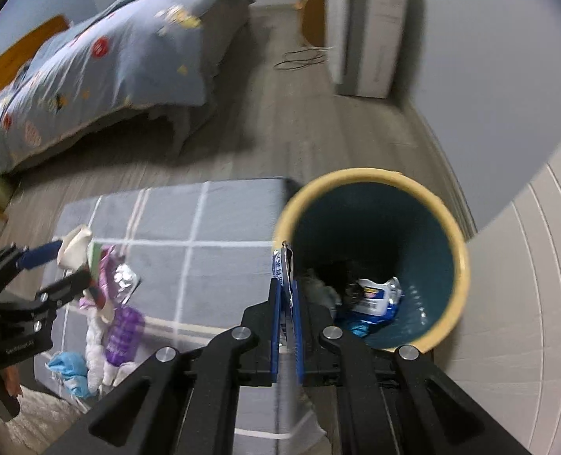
Which is nearer to the camera, would you say: the spot at (284, 54) or the spot at (295, 118)? Answer: the spot at (295, 118)
Could you estimate how far the spot at (448, 180) is from the camera? No need to be exact. Answer: 57 centimetres
From this vantage point, how far off is the spot at (332, 353)? No need to be exact. Answer: 7 centimetres
Can you tell if the spot at (131, 148) is closer to the camera than the spot at (244, 337)? True or false? Answer: false
